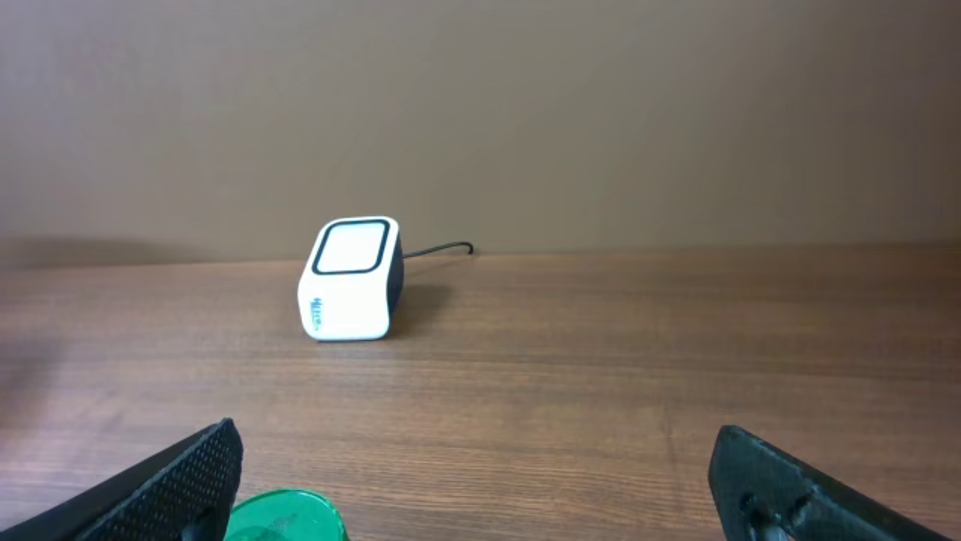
For the next grasp on the green-lidded jar, shift left or shift right?
left
Give the along-axis distance from the fingertip plane to the green-lidded jar. I need it in m. A rough figure will do.
0.07
Give the up/down error between the gripper's forward axis and the green-lidded jar, measured in the wrist camera view. I need it in m. A rough figure will do. Positive means down.
+0.11
